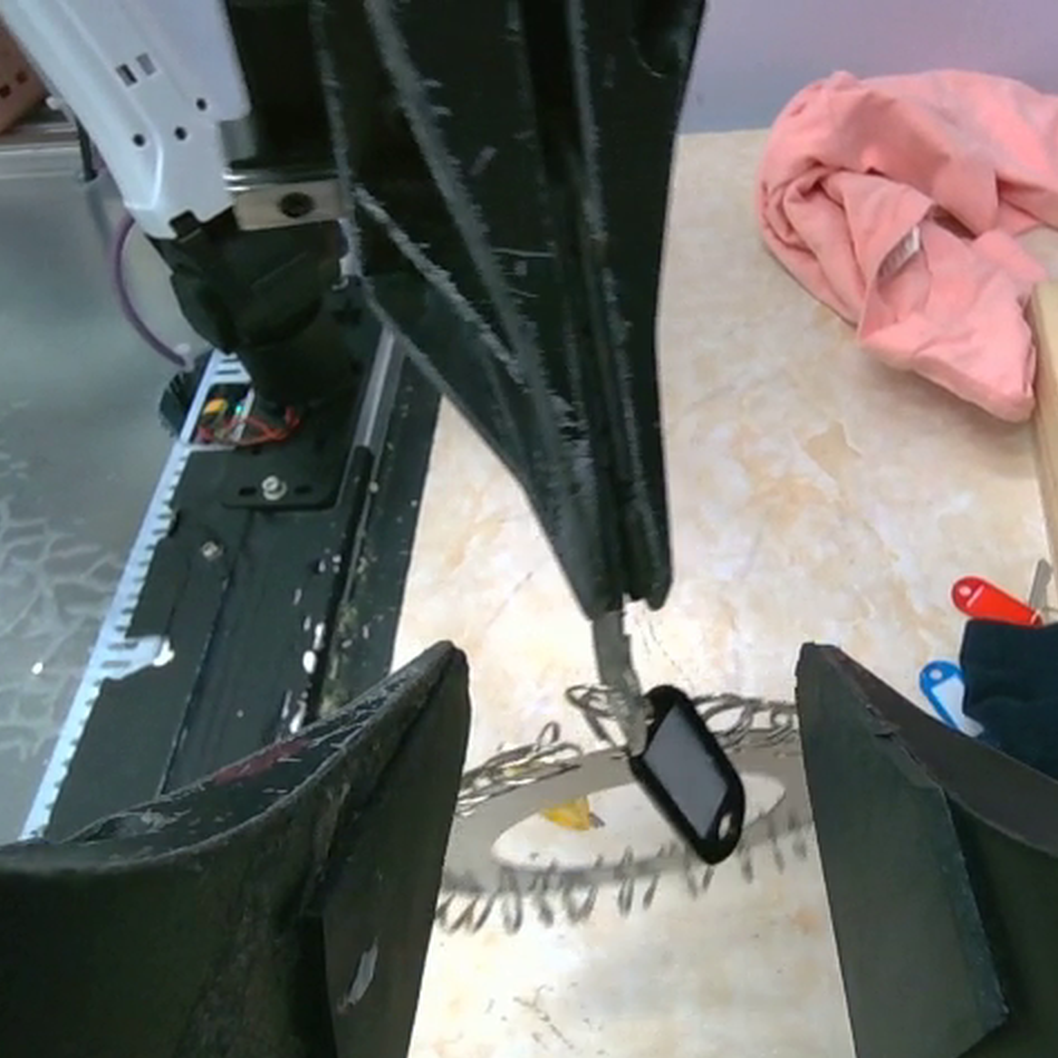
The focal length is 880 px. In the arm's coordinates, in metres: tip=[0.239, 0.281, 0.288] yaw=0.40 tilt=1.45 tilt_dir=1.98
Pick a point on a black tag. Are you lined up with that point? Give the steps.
Black tag: pixel (688, 775)
Spot straight below the gripper: (638, 661)
Error right in the image ≈ 0.008 m
Error up in the image ≈ -0.011 m
Image right, in the arm's axes = (cos(yaw), sin(yaw)) = (cos(0.40), sin(0.40)) = (0.921, 0.389)
Image up, in the arm's axes = (-sin(yaw), cos(yaw)) = (-0.389, 0.921)
Move = error right × image right + error up × image up = 0.008 × (0.921, 0.389) + (-0.011) × (-0.389, 0.921) = (0.012, -0.007) m
Goal = tip + move = (0.239, 0.281) + (0.012, -0.007) = (0.251, 0.274) m
Length of the move = √(0.012² + (-0.007)²) = 0.014 m
Lined up (within 0.02 m)? 0.014 < 0.02, so yes
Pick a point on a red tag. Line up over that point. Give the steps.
Red tag: pixel (980, 601)
Spot straight below the gripper: (638, 661)
Error right in the image ≈ 0.160 m
Error up in the image ≈ 0.157 m
Image right, in the arm's axes = (cos(yaw), sin(yaw)) = (cos(0.40), sin(0.40)) = (0.921, 0.389)
Image up, in the arm's axes = (-sin(yaw), cos(yaw)) = (-0.389, 0.921)
Move = error right × image right + error up × image up = 0.160 × (0.921, 0.389) + 0.157 × (-0.389, 0.921) = (0.086, 0.207) m
Goal = tip + move = (0.239, 0.281) + (0.086, 0.207) = (0.325, 0.488) m
Length of the move = √(0.086² + 0.207²) = 0.224 m
Lined up to begin with (within 0.02 m)? 0.224 ≥ 0.02, so no
